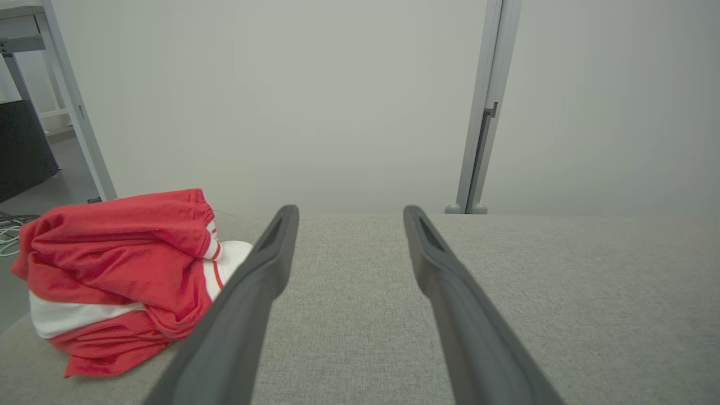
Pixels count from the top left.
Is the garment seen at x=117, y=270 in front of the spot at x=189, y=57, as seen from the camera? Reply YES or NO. YES
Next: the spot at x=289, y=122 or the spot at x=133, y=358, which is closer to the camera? The spot at x=133, y=358 is in front.
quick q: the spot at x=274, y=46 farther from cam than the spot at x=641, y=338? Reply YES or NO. YES
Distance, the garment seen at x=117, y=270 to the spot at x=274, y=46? Around 55.2cm.
